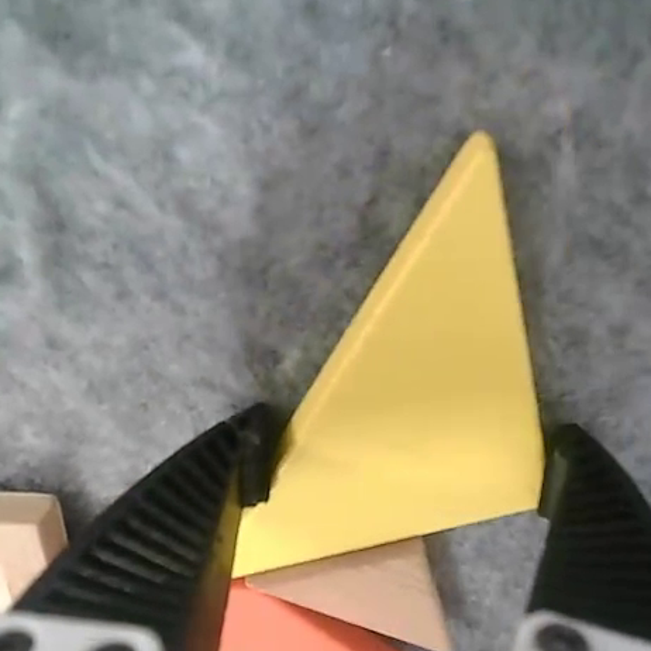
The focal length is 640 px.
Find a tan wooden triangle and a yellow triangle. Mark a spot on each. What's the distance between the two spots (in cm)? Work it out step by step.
Tan wooden triangle: at (379, 589), depth ~ 13.2 cm
Yellow triangle: at (413, 438), depth ~ 11.1 cm
Offset across the image ~ 3.5 cm
Depth offset = 13.2 - 11.1 = 2.1 cm
Distance = sqrt(offset across the image**2 + depth offset**2) = sqrt(3.5**2 + 2.1**2) = 4.1 cm
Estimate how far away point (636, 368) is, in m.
0.111
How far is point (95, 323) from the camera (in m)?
0.113
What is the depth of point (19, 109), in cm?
9.8
